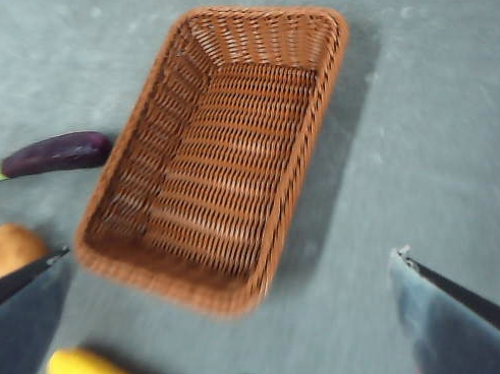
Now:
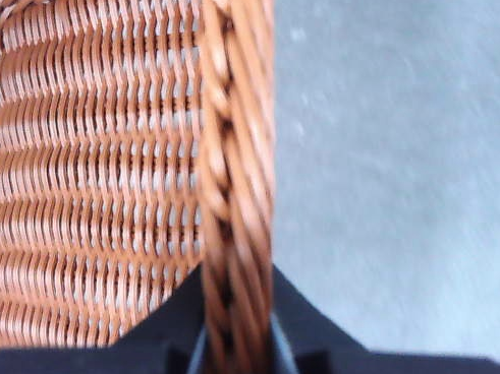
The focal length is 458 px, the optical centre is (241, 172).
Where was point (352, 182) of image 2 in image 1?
[434, 202]
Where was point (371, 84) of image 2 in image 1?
[447, 112]
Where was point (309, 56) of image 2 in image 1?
[383, 94]
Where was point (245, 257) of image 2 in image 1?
moved
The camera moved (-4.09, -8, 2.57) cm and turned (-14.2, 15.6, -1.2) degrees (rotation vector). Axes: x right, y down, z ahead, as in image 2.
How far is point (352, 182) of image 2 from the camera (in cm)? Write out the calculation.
Same point in image 1: (434, 202)
Lens distortion: small
Without the rotation = (434, 202) rotated by (14.2, -15.6, 1.2) degrees = (301, 91)
Parallax in y = 91 − 182 = -91 px
Pixels from centre = 91 − 172 = -81 px
Depth = (focal length × move down − pixels from centre × move ahead) ÷ parallax = (458 × (-8) − (-81) × 2.57) ÷ (-91) = (-3664 − (-208.17)) ÷ (-91) = -3455.83 ÷ (-91) = 38.0 cm
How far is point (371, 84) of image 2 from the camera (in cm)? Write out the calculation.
Same point in image 1: (447, 112)
Lens distortion: small
Without the rotation = (447, 112) rotated by (14.2, -15.6, 1.2) degrees = (320, 3)
Parallax in y = 3 − 84 = -81 px
Pixels from centre = 3 − 172 = -169 px
Depth = (focal length × move down − pixels from centre × move ahead) ÷ parallax = (458 × (-8) − (-169) × 2.57) ÷ (-81) = (-3664 − (-434.33)) ÷ (-81) = -3229.67 ÷ (-81) = 39.9 cm
